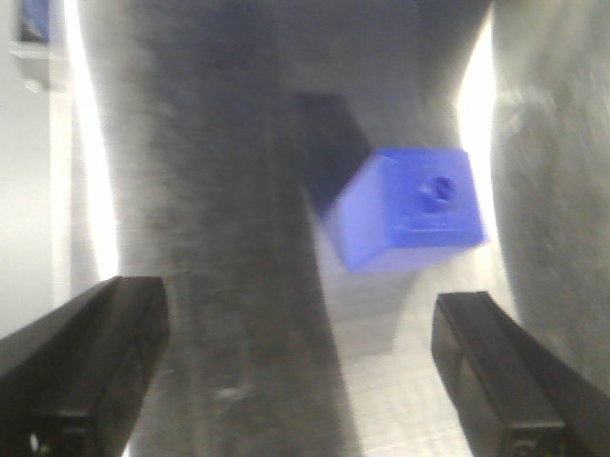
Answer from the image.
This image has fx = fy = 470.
From the lens, the surface at <59, 347> is about 8 centimeters away.
Of the surface at <100, 280> and the surface at <269, 121>, the more distant from the viewpoint is the surface at <269, 121>.
Comparing the surface at <148, 28> and the surface at <169, 394>, the smaller distance from the camera belongs to the surface at <169, 394>.
